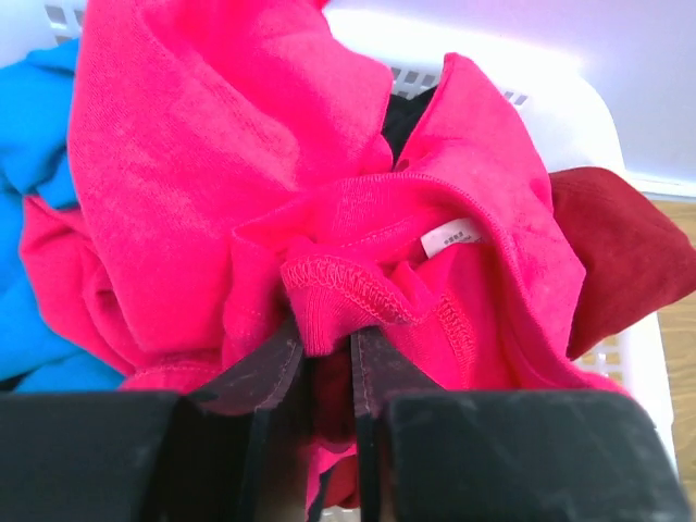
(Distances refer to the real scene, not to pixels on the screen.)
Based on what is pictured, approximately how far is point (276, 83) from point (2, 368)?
14.1cm

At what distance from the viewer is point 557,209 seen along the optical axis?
23.1cm

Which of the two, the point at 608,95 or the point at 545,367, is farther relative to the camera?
the point at 608,95

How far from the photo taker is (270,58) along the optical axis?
0.131 m

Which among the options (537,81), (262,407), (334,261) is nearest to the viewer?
(262,407)

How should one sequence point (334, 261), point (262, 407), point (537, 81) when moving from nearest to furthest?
1. point (262, 407)
2. point (334, 261)
3. point (537, 81)

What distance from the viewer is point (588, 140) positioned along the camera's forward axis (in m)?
0.246

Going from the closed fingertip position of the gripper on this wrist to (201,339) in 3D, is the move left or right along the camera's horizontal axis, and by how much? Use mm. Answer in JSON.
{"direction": "left", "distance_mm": 41}

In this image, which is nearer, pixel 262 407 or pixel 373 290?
pixel 262 407

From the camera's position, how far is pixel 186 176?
122mm

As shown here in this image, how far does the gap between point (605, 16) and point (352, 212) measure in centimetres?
18.0

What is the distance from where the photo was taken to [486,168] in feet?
0.494

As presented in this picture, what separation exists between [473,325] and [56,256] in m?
0.150

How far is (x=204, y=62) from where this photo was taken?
0.410 ft

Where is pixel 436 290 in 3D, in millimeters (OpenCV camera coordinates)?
(26, 7, 129)

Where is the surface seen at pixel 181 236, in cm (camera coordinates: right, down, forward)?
(-4.9, -0.9, 12.2)

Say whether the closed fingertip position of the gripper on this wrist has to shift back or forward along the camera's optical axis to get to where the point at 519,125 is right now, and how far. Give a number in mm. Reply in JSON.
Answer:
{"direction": "forward", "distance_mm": 45}

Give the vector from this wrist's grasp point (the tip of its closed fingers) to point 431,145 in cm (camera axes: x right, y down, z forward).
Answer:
(3.7, -6.4, 1.7)

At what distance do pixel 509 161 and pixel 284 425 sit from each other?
157 mm

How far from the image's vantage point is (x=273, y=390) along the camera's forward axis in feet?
0.253

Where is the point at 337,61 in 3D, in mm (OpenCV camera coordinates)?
(-4, -68, 140)

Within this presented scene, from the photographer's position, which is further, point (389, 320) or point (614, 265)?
point (614, 265)

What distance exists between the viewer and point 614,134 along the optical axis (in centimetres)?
24.7

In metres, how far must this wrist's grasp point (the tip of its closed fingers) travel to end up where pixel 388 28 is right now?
0.136

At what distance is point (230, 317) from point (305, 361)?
0.109ft

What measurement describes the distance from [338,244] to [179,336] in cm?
5.7

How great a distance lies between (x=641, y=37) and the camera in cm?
21.8
